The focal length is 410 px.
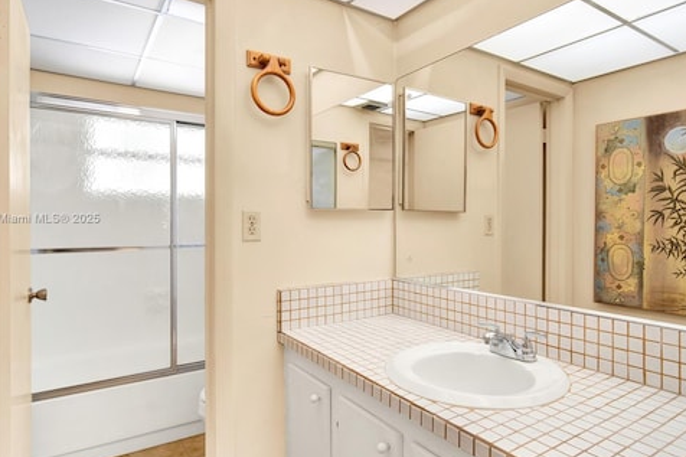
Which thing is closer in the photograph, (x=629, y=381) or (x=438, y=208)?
(x=629, y=381)

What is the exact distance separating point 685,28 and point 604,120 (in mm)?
281

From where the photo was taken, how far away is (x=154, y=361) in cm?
293

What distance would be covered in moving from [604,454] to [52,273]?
3048mm

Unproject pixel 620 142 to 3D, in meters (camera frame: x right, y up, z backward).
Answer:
(0.79, 0.25, -1.11)

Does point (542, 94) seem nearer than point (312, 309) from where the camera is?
Yes

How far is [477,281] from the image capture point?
1.54 metres

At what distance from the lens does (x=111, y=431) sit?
96.2 inches

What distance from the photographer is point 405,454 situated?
1036 millimetres

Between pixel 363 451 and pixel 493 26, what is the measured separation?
1.49 m

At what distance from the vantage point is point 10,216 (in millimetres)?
1388

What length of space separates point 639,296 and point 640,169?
350 millimetres

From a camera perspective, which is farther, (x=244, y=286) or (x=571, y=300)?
(x=244, y=286)

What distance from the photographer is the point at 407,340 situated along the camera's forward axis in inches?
57.0

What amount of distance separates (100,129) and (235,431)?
2.21 m

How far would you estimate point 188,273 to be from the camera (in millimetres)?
3074

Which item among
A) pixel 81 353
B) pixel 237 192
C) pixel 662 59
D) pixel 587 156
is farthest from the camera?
pixel 81 353

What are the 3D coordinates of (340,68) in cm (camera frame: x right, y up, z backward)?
(0, 68, -175)

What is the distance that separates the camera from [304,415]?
1492mm

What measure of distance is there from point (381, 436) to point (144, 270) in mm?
2369

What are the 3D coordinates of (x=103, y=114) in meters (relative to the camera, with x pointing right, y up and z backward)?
(-1.54, 0.74, -2.80)

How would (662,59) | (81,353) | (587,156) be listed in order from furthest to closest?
(81,353)
(587,156)
(662,59)

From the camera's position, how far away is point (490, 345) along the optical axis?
127cm
